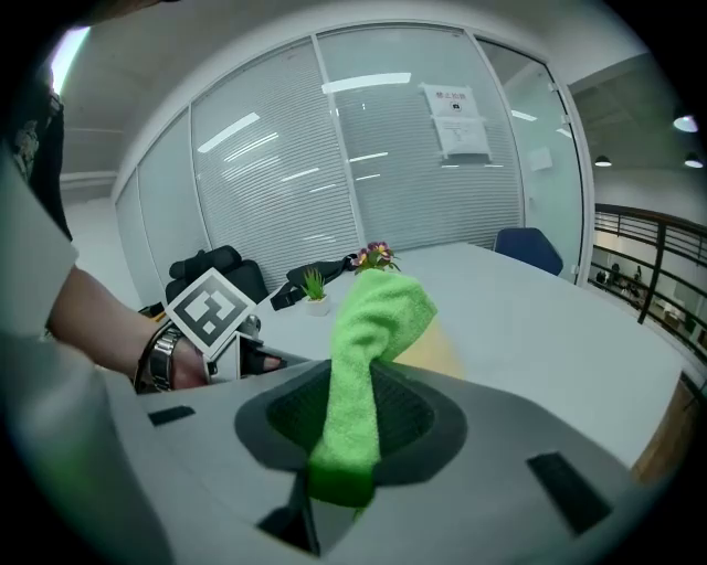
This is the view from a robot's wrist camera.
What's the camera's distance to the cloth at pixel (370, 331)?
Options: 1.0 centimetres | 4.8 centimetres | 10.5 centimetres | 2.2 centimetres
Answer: 10.5 centimetres
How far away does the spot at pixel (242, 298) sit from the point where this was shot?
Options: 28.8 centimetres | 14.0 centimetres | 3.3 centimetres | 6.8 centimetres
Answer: 14.0 centimetres
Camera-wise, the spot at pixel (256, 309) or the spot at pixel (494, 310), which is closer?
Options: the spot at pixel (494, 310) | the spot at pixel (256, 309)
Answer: the spot at pixel (494, 310)
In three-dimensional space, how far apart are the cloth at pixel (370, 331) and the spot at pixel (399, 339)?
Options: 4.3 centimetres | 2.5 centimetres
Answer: 2.5 centimetres
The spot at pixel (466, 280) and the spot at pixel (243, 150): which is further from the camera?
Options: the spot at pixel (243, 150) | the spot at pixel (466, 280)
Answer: the spot at pixel (243, 150)
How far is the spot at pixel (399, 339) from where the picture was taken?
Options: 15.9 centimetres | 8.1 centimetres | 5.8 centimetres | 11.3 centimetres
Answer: 11.3 centimetres
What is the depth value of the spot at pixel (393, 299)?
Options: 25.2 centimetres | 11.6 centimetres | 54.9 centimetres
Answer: 11.6 centimetres
